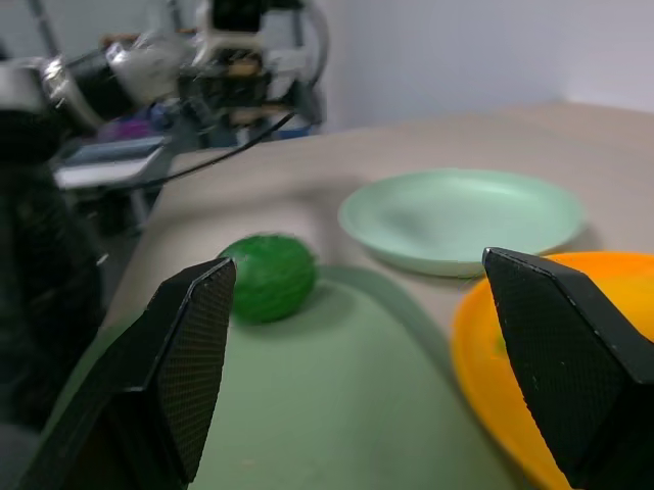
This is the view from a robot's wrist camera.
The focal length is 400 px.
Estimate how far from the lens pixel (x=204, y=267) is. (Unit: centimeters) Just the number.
9

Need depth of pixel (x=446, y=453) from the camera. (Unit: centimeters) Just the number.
17

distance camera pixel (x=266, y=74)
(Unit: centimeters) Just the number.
31

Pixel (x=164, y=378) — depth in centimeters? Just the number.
6

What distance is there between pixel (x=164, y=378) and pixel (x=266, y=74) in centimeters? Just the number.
29

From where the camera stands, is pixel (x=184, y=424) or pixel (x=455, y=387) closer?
pixel (x=184, y=424)

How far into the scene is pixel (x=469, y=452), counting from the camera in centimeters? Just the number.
16

